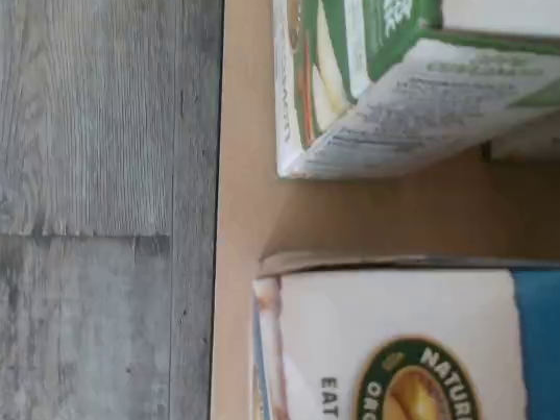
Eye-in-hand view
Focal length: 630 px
Is the point at x=66, y=210 more distant from the camera than 20 cm?
A) No
B) Yes

B

The tan shelf board seen at x=244, y=196 and the green-and-white box seen at x=394, y=51: which is further from the camera?
A) the green-and-white box
B) the tan shelf board

B

Order the point at x=151, y=278 and the point at x=411, y=190 by distance to the camera: which is closest?
A) the point at x=151, y=278
B) the point at x=411, y=190

B

Estimate, in the real 3D scene, the distance from the point at x=66, y=338 to the green-and-white box seen at x=394, y=51.
A) 17.9 cm
B) 30.9 cm
C) 53.2 cm

B

Depth estimate for the point at x=95, y=342, please.
A) 38.0 cm
B) 19.9 cm
C) 72.9 cm
D) 10.4 cm

A

